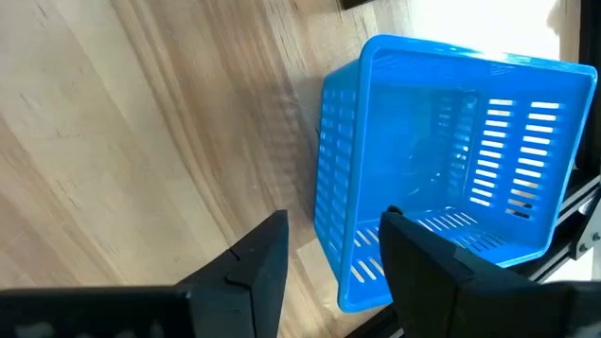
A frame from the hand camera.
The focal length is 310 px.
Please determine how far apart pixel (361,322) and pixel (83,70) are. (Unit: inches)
8.9in
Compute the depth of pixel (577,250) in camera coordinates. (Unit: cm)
28.1cm
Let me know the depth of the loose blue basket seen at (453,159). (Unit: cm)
21.6cm
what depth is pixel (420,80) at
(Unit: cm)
17.9cm
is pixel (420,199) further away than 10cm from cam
Yes
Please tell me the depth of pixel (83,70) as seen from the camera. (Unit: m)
0.121m
